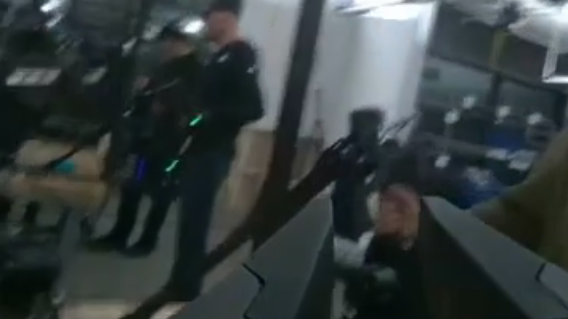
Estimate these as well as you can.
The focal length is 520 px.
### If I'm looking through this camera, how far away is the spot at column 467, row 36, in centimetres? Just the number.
511.5

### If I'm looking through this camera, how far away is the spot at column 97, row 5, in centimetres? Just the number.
442.8

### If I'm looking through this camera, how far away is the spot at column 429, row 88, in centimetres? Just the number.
504.4

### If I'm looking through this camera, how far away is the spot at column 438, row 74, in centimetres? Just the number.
506.9

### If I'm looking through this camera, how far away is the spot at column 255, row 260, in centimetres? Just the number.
7.6

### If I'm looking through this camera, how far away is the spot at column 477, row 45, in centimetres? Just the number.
513.6

